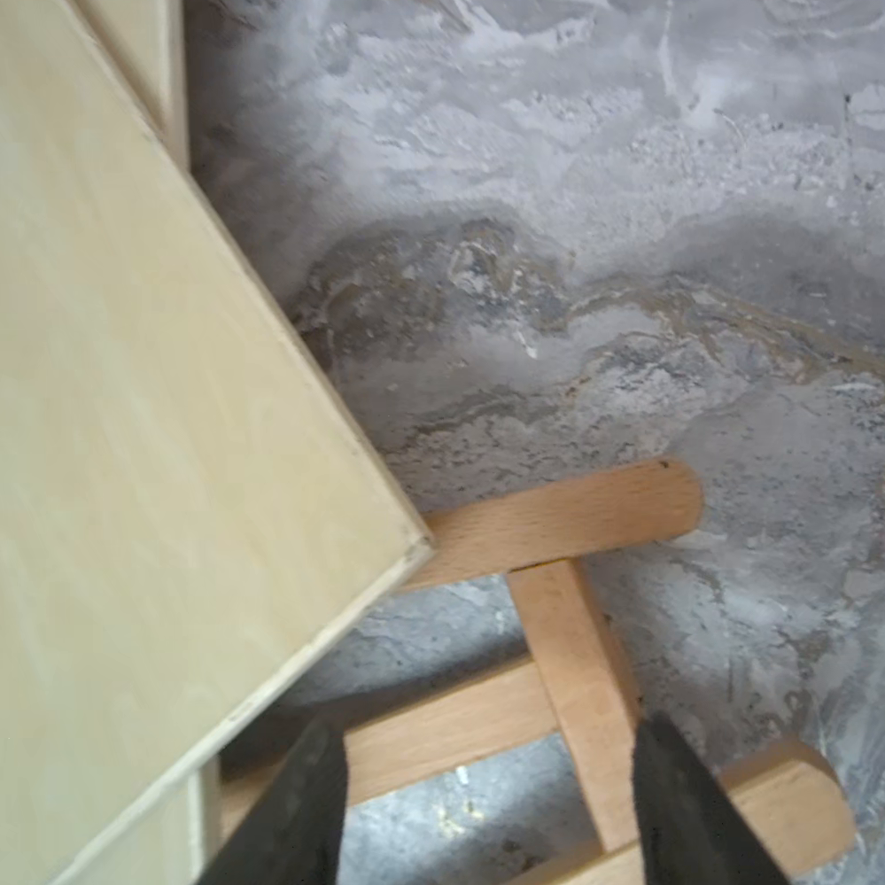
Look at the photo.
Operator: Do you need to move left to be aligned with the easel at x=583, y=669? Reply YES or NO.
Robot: NO
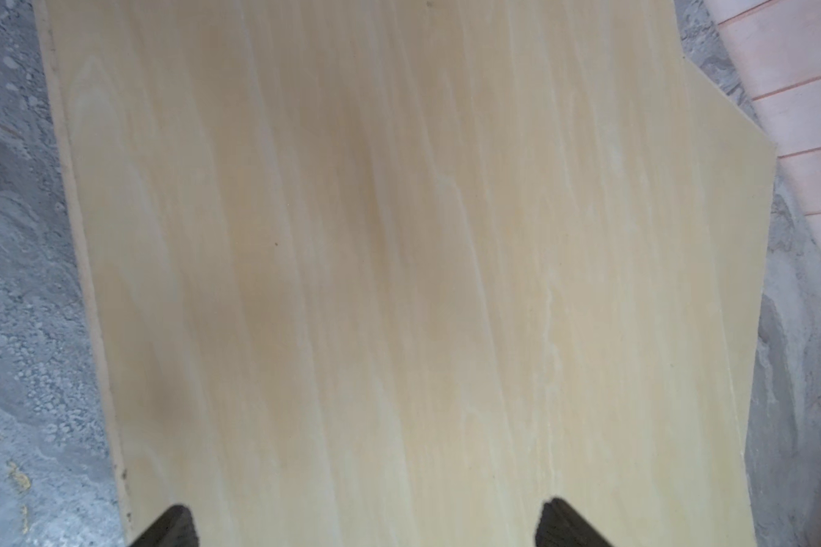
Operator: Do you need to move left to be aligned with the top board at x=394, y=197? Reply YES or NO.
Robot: NO
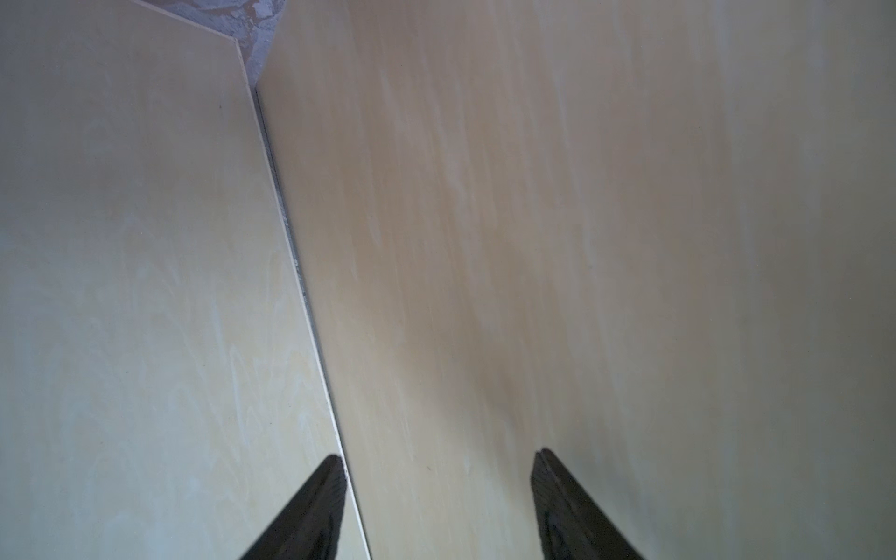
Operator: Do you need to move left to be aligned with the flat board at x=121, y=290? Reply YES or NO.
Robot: YES
